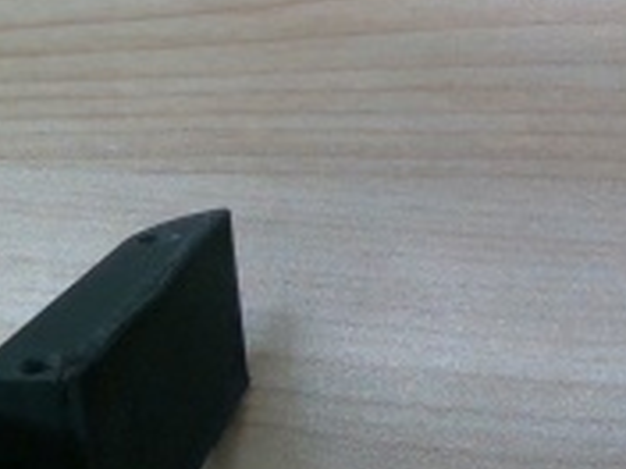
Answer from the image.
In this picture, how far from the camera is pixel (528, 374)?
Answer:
9.9 centimetres
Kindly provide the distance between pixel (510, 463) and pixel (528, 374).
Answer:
1.2 centimetres
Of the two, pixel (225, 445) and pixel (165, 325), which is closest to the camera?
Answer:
Pixel (165, 325)
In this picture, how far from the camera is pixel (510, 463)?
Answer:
9.4 centimetres
